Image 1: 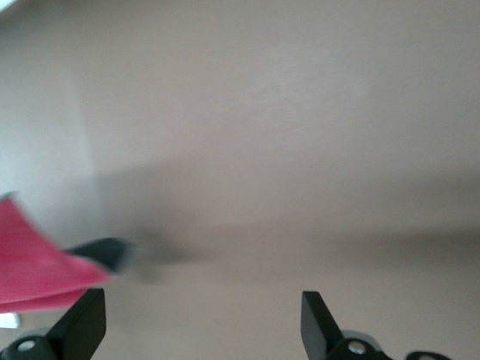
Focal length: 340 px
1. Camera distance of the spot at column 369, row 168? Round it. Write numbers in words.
thirty-eight centimetres
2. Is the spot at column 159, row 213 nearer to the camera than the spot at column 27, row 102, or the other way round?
the spot at column 159, row 213
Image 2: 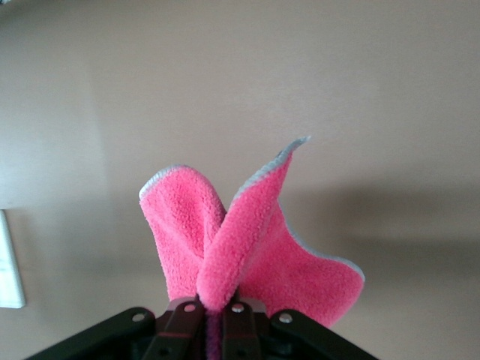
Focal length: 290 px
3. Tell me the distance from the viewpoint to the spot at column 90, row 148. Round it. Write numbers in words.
fifty-two centimetres
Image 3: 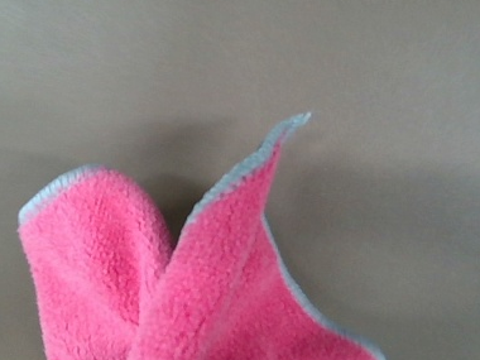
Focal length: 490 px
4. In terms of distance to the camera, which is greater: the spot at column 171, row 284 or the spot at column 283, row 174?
the spot at column 283, row 174
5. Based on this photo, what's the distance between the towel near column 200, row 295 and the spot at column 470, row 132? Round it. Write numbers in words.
seventeen centimetres
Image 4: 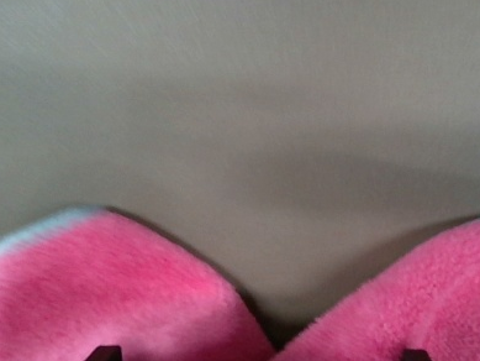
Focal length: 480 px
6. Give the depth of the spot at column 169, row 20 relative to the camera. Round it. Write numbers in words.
sixteen centimetres
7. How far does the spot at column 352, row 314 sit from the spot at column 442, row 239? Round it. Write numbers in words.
four centimetres
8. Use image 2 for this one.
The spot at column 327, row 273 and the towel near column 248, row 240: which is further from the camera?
the spot at column 327, row 273
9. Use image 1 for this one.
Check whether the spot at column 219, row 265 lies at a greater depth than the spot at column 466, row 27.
yes
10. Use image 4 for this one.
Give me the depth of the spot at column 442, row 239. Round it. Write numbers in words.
sixteen centimetres
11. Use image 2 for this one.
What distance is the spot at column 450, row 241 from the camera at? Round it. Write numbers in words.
thirty-two centimetres
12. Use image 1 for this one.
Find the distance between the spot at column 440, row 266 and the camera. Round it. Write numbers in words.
thirty-seven centimetres
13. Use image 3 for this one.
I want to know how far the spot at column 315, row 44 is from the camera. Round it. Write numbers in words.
twenty-three centimetres
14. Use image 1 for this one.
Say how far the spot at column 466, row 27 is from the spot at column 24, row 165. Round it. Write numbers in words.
seventy-three centimetres
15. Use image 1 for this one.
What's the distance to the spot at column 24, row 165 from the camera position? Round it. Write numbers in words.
sixty-four centimetres
